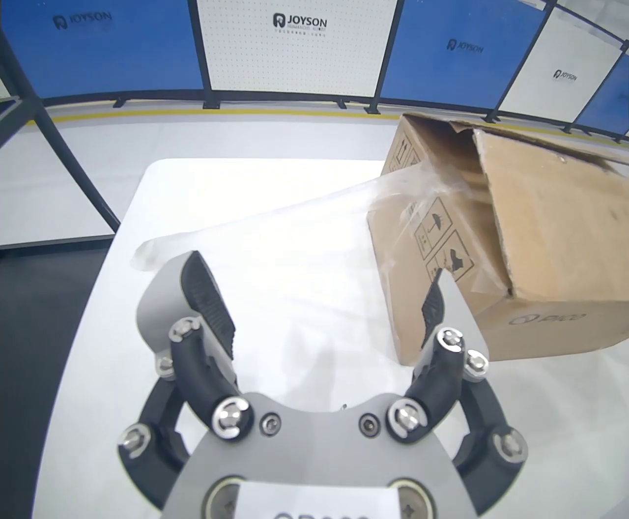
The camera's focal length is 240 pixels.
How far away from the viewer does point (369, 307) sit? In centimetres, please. 29.5
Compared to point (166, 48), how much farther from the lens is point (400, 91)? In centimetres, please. 57.7
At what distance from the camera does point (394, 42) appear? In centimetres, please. 186.7
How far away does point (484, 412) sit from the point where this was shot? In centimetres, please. 7.2
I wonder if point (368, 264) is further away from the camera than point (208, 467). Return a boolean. true
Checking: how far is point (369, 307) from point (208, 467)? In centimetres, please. 25.6
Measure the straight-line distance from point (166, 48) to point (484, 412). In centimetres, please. 258.0
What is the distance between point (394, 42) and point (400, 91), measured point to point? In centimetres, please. 43.1
